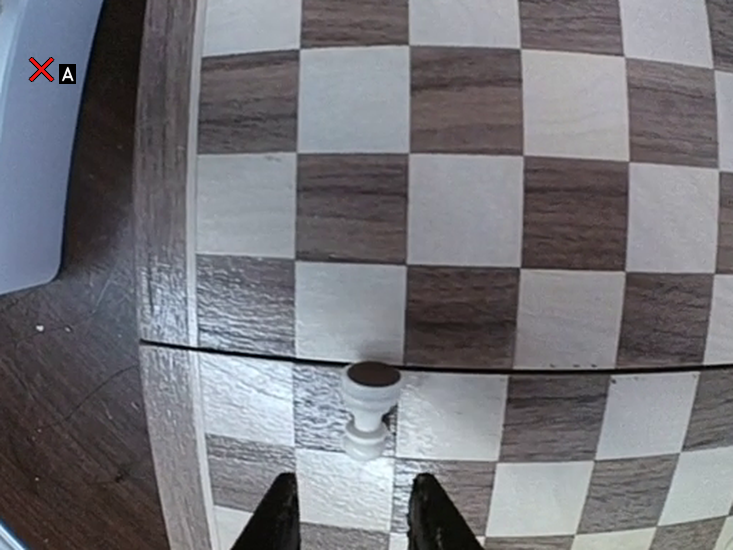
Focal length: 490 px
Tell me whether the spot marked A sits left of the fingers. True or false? True.
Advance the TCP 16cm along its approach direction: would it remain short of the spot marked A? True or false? False.
